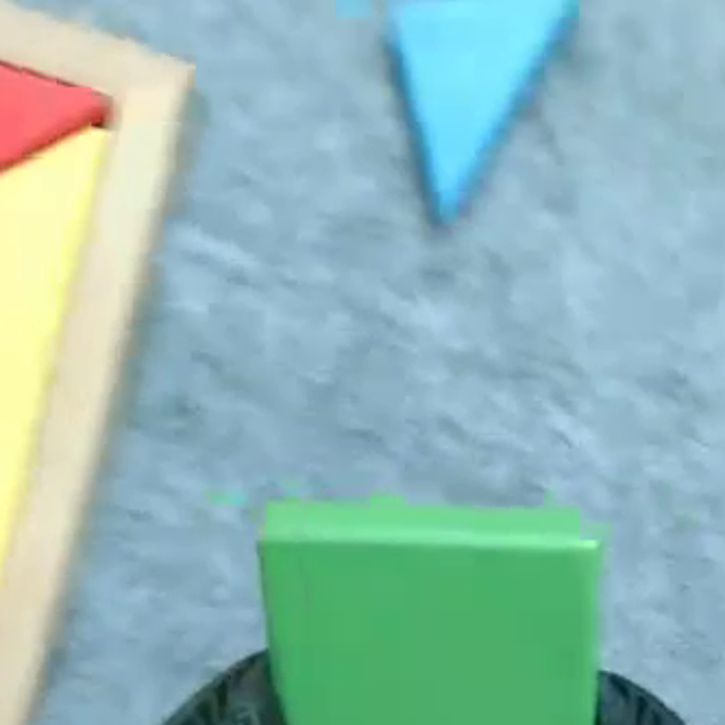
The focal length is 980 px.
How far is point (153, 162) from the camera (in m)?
0.154
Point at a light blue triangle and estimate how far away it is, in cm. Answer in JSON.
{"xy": [471, 48], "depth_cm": 15.5}
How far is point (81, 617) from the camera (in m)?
0.170
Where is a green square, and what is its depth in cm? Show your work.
Position in the image: (432, 630)
Opposite edges: (271, 646), (595, 658)
Span in pixels = sqrt((595 - 271)^2 + (658 - 646)^2) = 324 px
Actual span: about 3.6 cm
Depth = focal length * actual span / span in pixels = 980 * 3.6 / 324 = 10.9 cm
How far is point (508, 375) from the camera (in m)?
0.170
